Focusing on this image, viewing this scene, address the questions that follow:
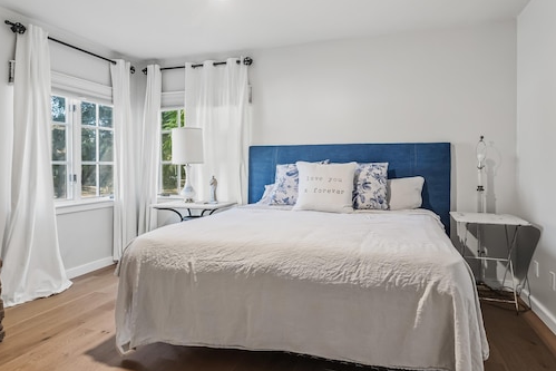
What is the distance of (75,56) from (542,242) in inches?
181

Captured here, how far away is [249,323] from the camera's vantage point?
5.77 feet

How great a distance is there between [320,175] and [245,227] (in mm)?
1094

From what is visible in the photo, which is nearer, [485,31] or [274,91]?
[485,31]

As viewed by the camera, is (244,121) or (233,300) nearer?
(233,300)

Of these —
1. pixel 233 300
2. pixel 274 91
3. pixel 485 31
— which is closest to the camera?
pixel 233 300

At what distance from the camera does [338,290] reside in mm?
1582

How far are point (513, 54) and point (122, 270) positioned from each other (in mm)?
3598

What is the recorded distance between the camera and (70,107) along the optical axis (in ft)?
12.3

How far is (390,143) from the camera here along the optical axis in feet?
11.0

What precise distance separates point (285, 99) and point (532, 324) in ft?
9.85

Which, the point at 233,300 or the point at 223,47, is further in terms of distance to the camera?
the point at 223,47

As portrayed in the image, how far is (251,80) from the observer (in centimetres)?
390

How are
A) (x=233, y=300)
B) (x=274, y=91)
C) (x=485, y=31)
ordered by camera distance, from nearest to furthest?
(x=233, y=300) < (x=485, y=31) < (x=274, y=91)

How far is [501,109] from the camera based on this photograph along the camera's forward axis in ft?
9.83

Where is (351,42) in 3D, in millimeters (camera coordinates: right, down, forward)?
(771, -1473, 3488)

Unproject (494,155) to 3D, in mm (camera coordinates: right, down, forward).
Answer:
(2033, -282, 3028)

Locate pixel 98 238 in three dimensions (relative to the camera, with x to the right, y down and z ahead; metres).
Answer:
(-1.99, 0.60, 3.99)

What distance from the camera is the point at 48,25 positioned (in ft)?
11.2

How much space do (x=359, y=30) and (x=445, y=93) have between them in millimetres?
1030

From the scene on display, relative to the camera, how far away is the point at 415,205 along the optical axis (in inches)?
119

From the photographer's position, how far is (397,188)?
121 inches

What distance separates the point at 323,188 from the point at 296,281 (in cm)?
142
